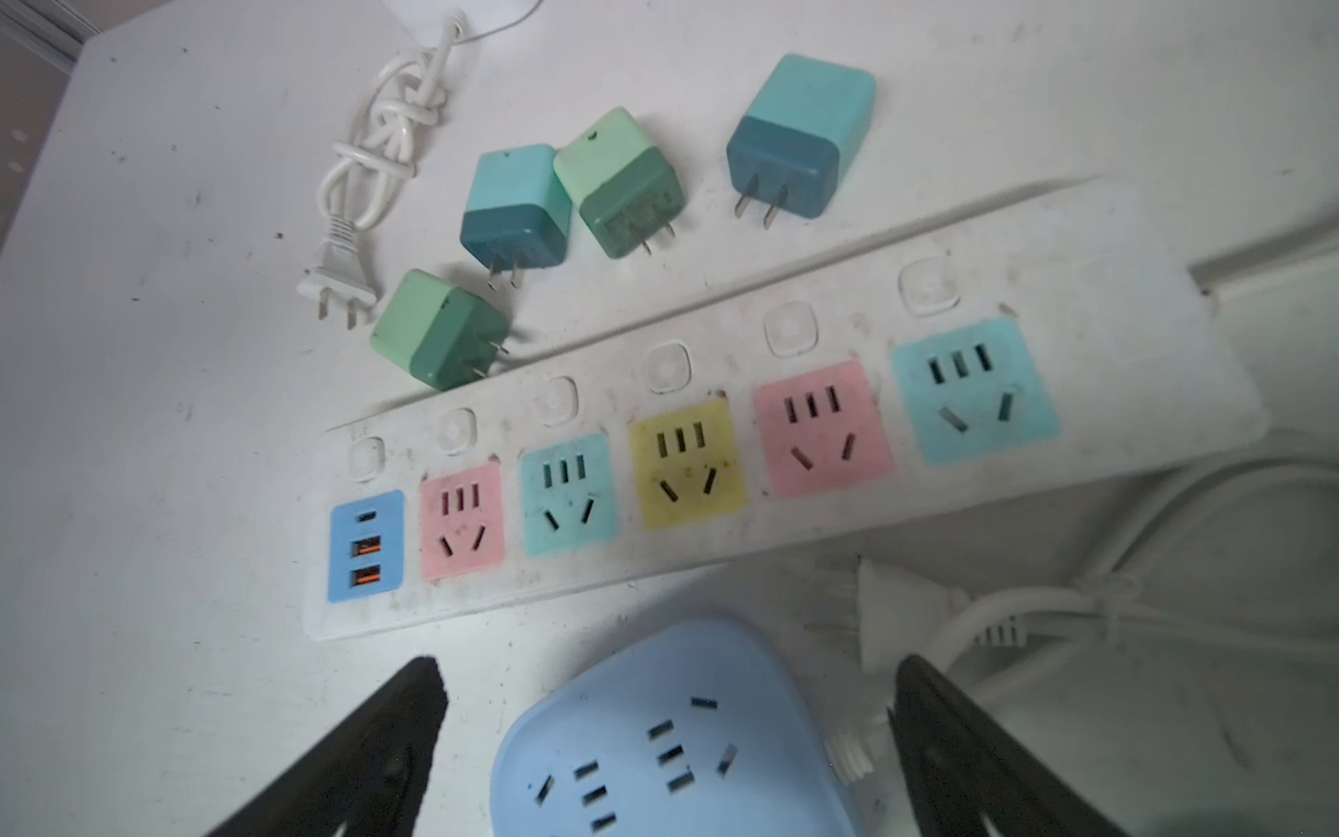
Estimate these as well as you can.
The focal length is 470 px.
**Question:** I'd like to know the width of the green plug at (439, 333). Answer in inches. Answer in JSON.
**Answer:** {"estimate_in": 2.0}

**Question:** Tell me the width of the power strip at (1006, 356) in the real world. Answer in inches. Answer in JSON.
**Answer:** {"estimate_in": 3.0}

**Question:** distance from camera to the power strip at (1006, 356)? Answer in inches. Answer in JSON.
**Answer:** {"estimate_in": 5.2}

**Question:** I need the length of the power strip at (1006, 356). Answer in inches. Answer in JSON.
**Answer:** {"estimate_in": 11.7}

